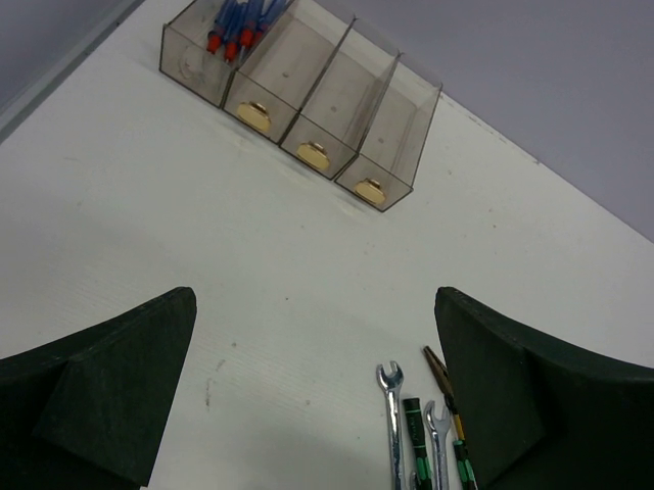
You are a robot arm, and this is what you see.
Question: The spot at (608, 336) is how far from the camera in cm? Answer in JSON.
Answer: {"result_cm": 64.3}

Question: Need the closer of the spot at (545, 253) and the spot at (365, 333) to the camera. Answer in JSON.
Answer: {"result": "spot at (365, 333)"}

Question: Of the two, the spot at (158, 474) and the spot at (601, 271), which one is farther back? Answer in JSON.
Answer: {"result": "spot at (601, 271)"}

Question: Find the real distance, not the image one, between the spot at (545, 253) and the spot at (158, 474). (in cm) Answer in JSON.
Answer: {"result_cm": 61.4}

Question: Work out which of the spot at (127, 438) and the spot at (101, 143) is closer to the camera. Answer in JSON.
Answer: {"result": "spot at (127, 438)"}

